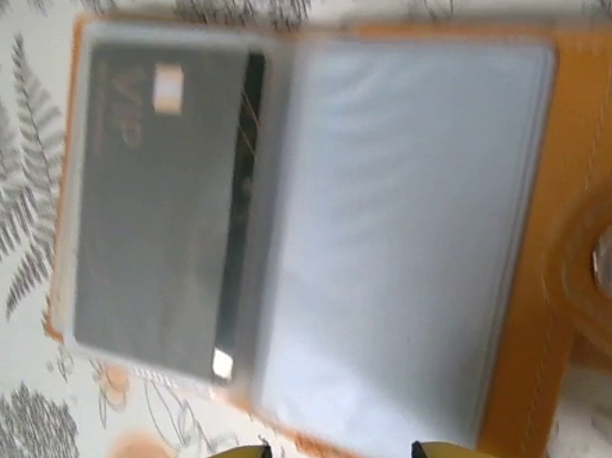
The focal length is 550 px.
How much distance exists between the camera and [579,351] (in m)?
0.11

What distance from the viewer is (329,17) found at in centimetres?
14.1

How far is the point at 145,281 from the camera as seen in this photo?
15.1 cm

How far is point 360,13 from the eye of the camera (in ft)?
0.45

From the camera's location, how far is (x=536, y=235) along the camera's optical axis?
0.10 metres

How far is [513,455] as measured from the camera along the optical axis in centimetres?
10.3

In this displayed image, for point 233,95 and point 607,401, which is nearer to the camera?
point 607,401

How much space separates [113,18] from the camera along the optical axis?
0.583 feet

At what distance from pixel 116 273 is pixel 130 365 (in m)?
0.03

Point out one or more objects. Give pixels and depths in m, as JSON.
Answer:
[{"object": "empty sleeve", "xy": [410, 227], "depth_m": 0.114}, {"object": "card holder", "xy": [319, 220], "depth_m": 0.128}]

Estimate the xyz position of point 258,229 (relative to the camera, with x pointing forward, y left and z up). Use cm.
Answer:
(13.4, 1.1, 0.0)

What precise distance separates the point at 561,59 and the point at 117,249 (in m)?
0.12

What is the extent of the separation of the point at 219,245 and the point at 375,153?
0.05 meters

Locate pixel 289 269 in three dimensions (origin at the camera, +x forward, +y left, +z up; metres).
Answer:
(0.132, 0.004, -0.010)

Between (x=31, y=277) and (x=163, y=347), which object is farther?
(x=31, y=277)

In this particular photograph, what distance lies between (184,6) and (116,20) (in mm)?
28

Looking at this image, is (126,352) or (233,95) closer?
(233,95)

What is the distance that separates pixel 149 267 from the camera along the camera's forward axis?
15.0 cm
